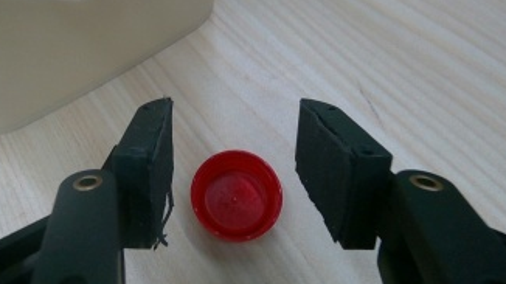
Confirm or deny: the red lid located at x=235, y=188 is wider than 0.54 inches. Yes.
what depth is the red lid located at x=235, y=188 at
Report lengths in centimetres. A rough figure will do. 13
